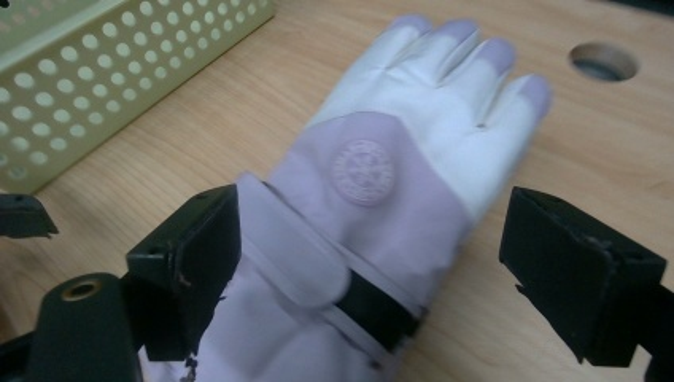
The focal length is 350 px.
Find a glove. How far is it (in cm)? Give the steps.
Location: (395, 171)
Edges: (279, 167), (447, 266)
Apparent size = √((447 − 279)² + (266 − 167)²) = 195 px
Physical size ≈ 9.0 cm
Depth = focal length × physical size / apparent size = 350 × 9.0 / 195 = 16.2 cm
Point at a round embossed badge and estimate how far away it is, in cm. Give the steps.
Location: (363, 171)
Edges: (333, 172), (393, 172)
Apparent size = 393 − 333 = 60 px
Physical size ≈ 2.7 cm
Depth = focal length × physical size / apparent size = 350 × 2.7 / 60 = 15.8 cm
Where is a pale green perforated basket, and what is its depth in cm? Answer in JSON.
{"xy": [99, 54], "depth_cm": 23.3}
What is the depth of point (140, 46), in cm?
25.2
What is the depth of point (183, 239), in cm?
6.9
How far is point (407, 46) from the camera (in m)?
0.197
